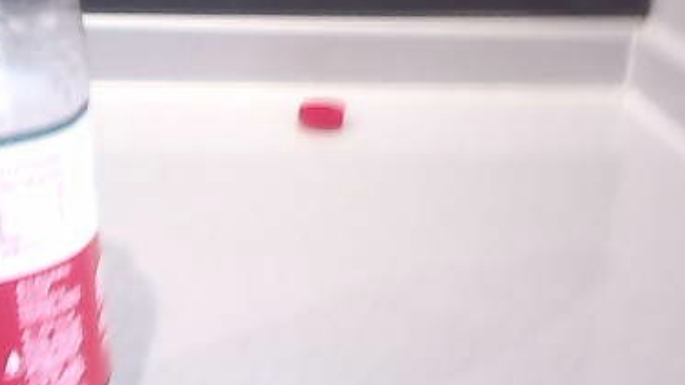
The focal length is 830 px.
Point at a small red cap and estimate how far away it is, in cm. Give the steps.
Position in the image: (320, 115)
Opposite edges: (298, 114), (344, 114)
Size in the image = 344 − 298 = 46 px
Actual size ≈ 3.2 cm
Depth = focal length × actual size ÷ size in the image = 830 × 3.2 ÷ 46 = 57.7 cm
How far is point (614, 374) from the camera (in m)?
0.323
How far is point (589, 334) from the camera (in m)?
0.348
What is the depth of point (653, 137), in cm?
56.9
